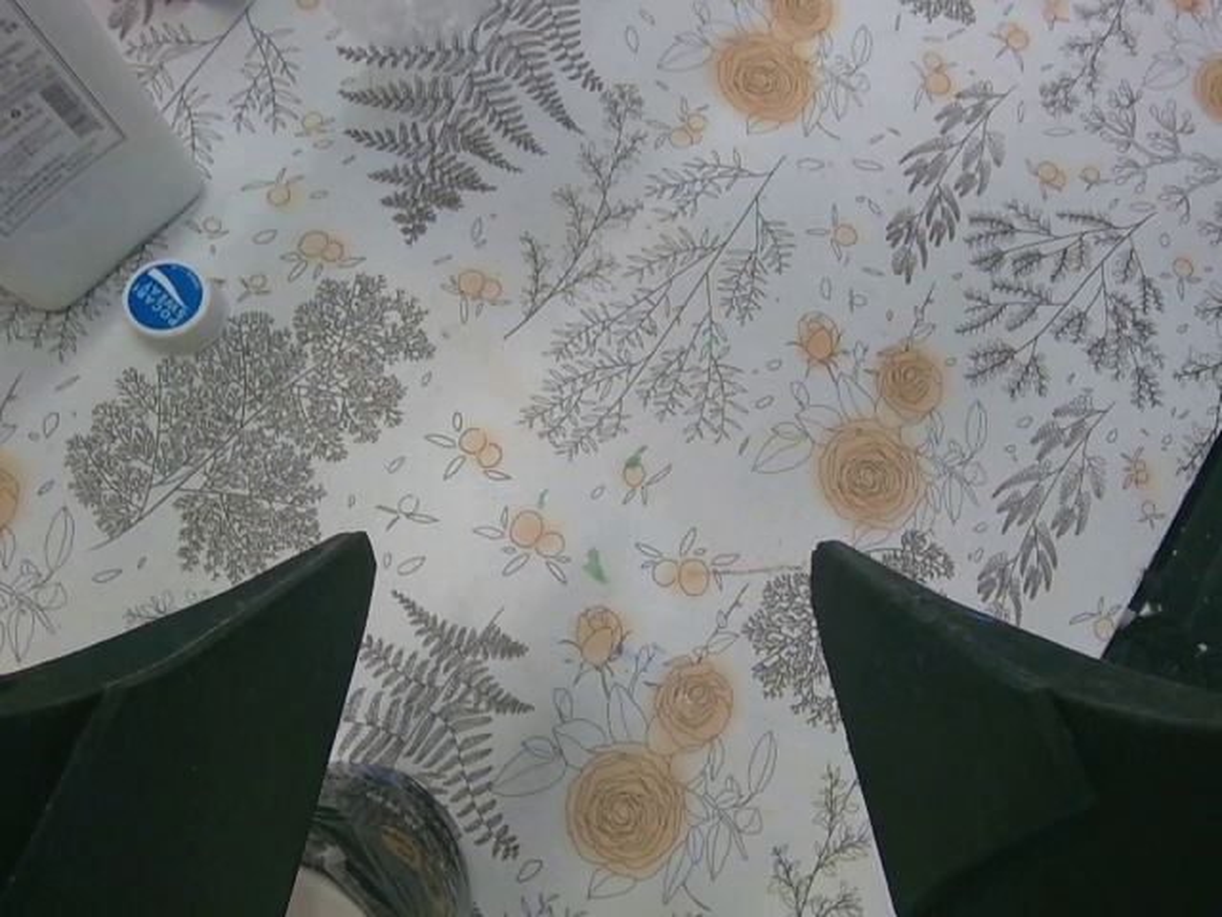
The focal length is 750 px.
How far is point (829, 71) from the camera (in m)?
0.32
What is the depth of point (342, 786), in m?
0.20
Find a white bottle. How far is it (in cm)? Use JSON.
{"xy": [96, 170], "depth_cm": 23.1}
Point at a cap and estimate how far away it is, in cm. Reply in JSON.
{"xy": [176, 306], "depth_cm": 25.1}
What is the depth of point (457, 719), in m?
0.25
